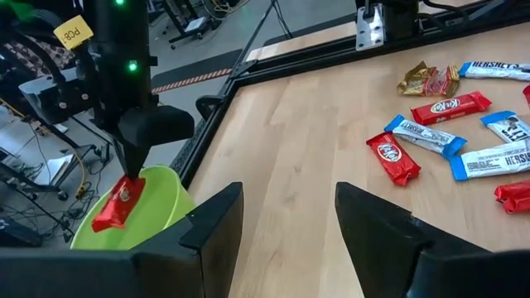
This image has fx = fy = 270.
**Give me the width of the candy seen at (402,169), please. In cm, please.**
It measures about 3.1 cm.

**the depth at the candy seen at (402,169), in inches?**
Depth: 12.5 in.

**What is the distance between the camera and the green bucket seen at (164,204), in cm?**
Maybe 37.3 cm.

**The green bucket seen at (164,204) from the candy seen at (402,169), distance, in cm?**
Best guess: 31.3 cm.

